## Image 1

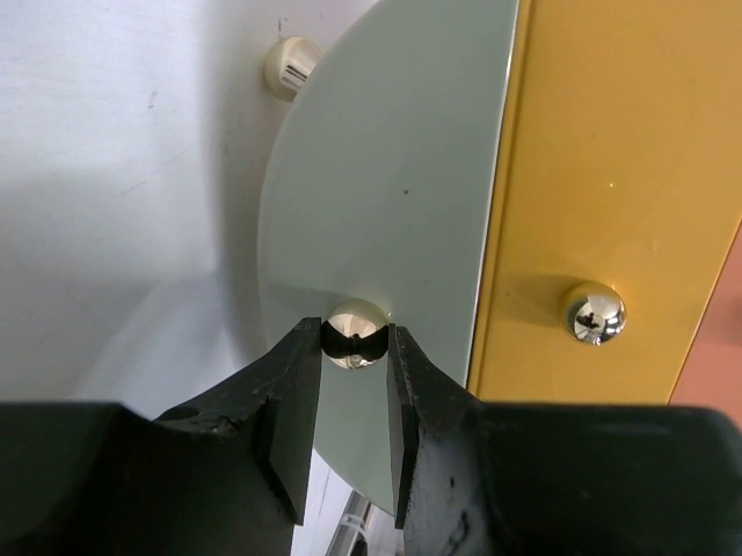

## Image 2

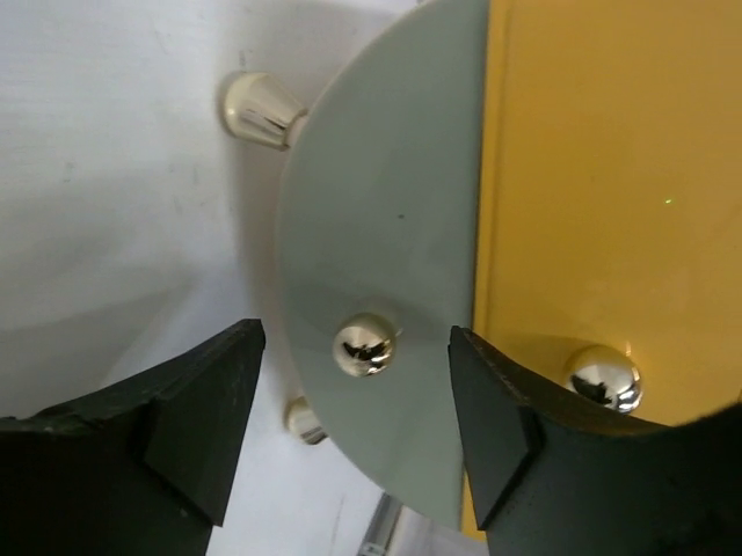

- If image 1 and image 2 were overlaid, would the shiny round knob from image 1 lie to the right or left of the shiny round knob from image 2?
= right
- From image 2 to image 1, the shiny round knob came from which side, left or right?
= left
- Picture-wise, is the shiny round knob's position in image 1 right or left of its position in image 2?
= right
